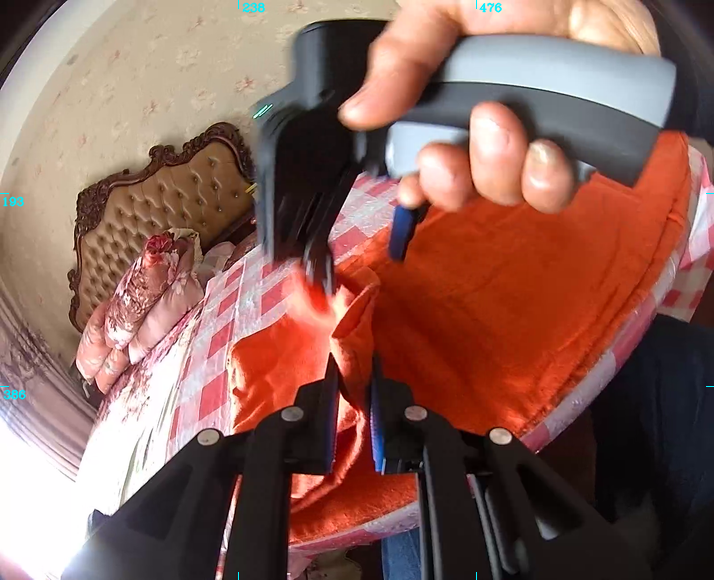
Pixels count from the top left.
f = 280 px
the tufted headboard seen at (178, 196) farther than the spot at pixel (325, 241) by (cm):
109.1
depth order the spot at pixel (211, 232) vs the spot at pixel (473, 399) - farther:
spot at pixel (211, 232)
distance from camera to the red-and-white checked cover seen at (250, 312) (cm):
36.1
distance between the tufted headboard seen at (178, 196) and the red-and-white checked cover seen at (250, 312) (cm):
134.7
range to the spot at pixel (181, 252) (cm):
110.8
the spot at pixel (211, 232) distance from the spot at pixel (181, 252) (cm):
31.8
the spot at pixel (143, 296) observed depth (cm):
91.8
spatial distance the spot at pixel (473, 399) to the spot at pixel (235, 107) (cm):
165.6
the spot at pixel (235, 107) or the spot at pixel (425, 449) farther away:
spot at pixel (235, 107)
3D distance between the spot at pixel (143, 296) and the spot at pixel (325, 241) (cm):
116.1
